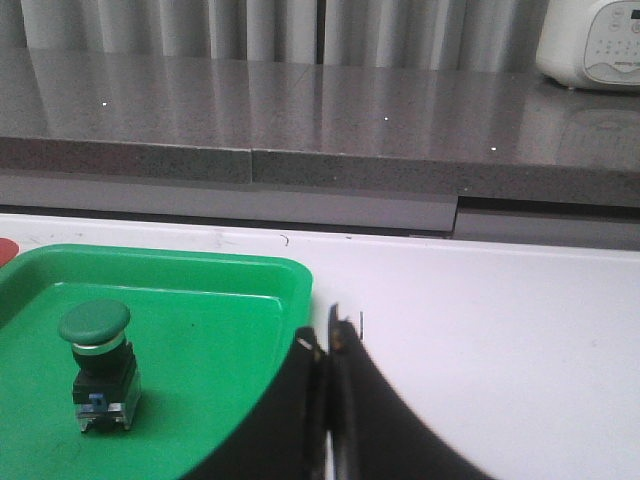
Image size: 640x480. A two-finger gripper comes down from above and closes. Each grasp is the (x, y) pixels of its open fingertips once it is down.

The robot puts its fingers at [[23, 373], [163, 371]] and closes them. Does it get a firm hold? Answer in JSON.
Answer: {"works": true}

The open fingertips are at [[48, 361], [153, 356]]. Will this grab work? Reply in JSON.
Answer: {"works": true}

